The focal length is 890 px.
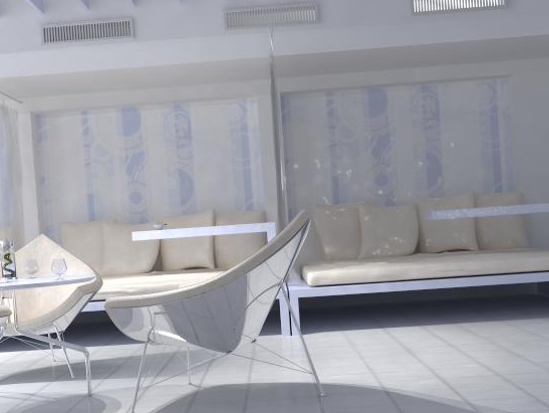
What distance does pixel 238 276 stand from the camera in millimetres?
3321

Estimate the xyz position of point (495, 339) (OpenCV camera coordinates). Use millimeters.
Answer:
(1222, 736, 4967)

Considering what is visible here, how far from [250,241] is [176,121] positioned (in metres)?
1.32

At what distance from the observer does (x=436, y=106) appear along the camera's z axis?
801 centimetres

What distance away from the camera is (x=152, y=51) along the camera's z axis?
6814 millimetres

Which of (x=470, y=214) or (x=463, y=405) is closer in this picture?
(x=463, y=405)

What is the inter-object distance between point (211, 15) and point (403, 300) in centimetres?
292

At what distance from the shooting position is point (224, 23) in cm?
679

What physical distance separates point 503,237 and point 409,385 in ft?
13.6

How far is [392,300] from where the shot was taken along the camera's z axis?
776cm

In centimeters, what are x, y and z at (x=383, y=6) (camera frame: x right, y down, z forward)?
(81, -149, 682)

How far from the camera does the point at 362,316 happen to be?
22.1ft

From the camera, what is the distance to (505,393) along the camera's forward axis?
341cm

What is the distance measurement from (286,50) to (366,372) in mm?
3348

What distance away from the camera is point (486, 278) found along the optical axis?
5.74 metres

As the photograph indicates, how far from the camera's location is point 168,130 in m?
8.00

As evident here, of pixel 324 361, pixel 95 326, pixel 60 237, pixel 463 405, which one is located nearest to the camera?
pixel 463 405

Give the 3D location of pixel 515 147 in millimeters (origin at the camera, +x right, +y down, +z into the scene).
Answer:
(2081, -507, 7878)

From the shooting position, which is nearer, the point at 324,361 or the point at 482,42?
the point at 324,361

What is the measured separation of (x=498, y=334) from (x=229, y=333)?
2.29 m

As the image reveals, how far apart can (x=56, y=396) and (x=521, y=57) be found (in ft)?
17.4

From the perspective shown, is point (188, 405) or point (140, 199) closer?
point (188, 405)

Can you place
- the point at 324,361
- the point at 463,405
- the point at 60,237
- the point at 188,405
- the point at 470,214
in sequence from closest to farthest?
the point at 463,405
the point at 188,405
the point at 324,361
the point at 470,214
the point at 60,237
